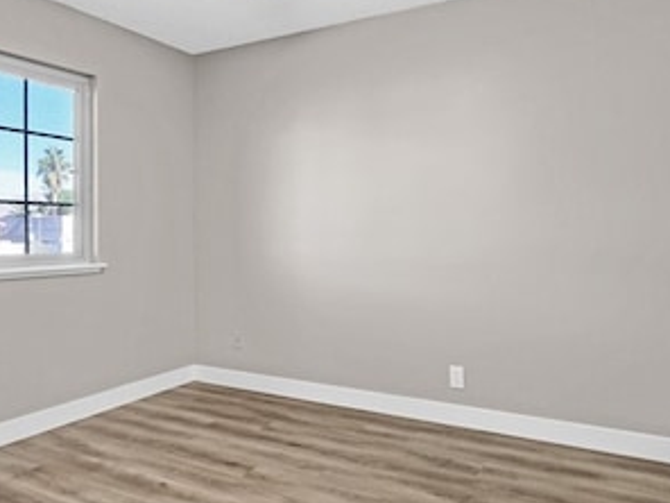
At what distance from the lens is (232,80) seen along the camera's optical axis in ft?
14.2

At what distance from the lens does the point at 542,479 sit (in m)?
2.77

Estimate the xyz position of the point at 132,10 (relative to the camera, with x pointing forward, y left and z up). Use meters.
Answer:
(3.55, 1.27, 1.50)

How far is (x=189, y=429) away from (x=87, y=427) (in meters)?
0.62

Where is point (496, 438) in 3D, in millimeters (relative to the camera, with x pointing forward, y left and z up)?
(3316, -896, -1035)

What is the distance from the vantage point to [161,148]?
4.23 m

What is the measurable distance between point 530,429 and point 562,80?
76.0 inches

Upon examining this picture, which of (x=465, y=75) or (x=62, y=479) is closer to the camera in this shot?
(x=62, y=479)

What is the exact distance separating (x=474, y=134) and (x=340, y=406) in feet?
6.36

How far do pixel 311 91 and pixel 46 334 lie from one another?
2296 mm

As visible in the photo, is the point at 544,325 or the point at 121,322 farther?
the point at 121,322

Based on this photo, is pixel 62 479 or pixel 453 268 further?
pixel 453 268

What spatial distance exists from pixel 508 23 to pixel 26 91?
113 inches

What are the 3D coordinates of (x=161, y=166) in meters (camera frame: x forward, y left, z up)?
(4.24, 1.28, 0.63)

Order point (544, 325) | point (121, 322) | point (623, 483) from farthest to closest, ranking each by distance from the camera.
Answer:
1. point (121, 322)
2. point (544, 325)
3. point (623, 483)

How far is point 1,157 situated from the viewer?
333 centimetres

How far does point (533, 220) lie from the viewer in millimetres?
3295

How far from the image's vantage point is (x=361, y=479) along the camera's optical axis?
277 cm

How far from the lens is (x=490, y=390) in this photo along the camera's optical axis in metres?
3.45

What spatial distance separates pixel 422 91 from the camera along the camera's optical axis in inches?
141

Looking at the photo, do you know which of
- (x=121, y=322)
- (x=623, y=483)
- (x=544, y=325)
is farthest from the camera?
(x=121, y=322)

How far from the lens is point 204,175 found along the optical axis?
14.7ft

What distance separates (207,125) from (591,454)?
11.0ft
